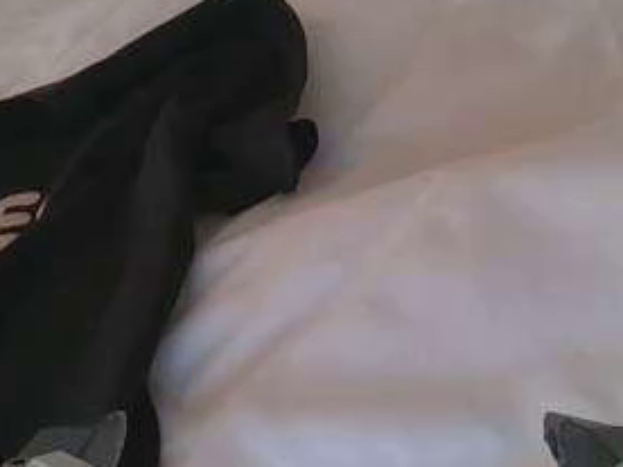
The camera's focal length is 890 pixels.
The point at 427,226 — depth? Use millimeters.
About 383 millimeters from the camera.
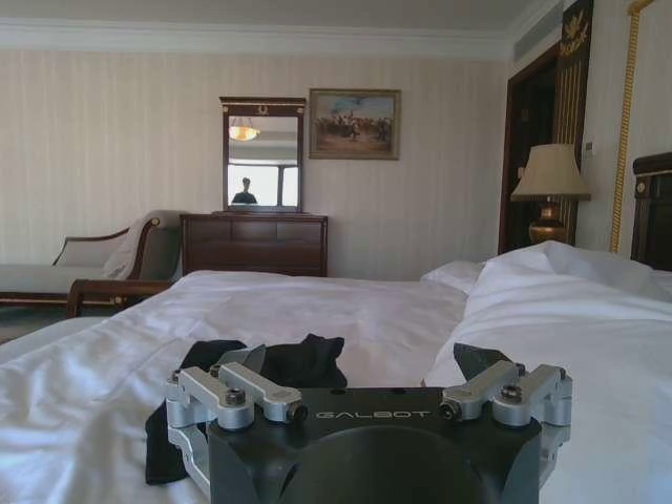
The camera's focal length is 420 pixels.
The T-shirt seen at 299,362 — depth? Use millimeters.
About 595 millimeters from the camera.
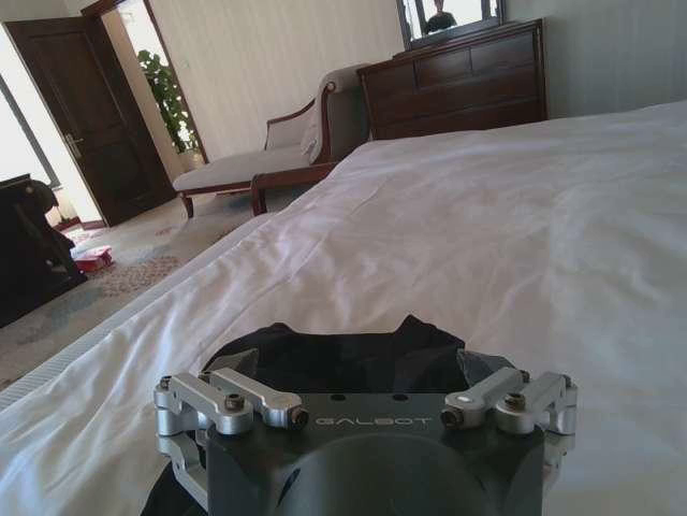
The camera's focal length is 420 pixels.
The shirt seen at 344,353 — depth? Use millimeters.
About 384 millimeters from the camera.
